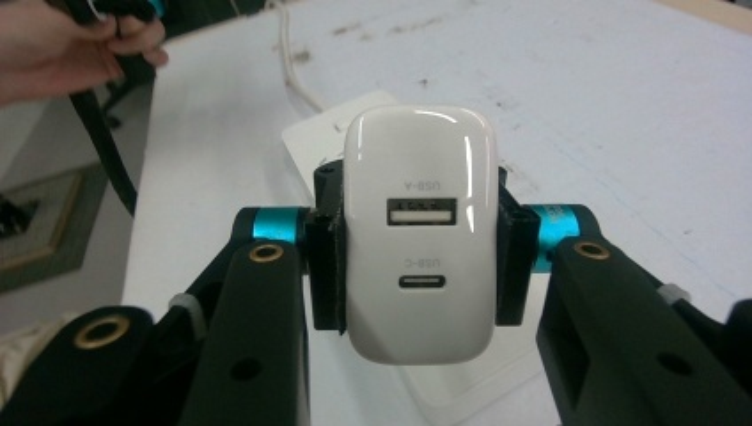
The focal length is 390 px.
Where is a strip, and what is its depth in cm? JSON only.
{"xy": [309, 137], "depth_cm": 26.8}
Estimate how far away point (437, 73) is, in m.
0.353
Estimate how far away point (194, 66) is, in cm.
46.2
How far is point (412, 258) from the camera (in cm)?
9.0
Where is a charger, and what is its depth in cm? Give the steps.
Pixel: (417, 231)
Edge pixels: (421, 107), (421, 364)
Span in pixels = 364 - 107 = 257 px
True span ≈ 5.9 cm
Distance from the camera = focal length × true span / span in pixels = 390 × 5.9 / 257 = 9.0 cm
